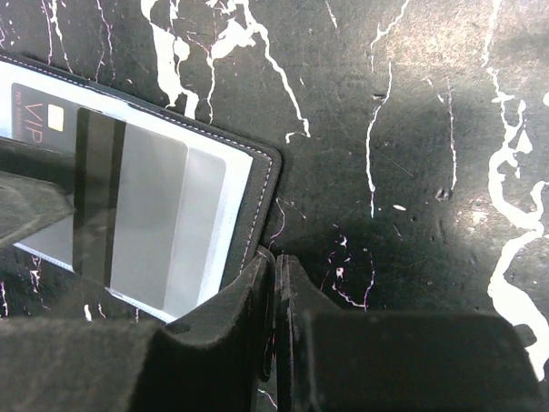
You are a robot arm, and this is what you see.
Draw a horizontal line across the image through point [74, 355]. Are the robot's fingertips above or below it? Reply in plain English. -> The robot's fingertips appear above point [74, 355] in the image.
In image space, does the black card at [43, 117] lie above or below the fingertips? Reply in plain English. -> In the photo, the black card at [43, 117] is above the fingertips.
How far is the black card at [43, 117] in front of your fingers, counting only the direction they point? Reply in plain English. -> Along the tool axis, the black card at [43, 117] sits beyond the tool tip by 64 mm.
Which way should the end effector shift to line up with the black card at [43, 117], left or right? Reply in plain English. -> Relative to my fingers, the black card at [43, 117] is on my left.
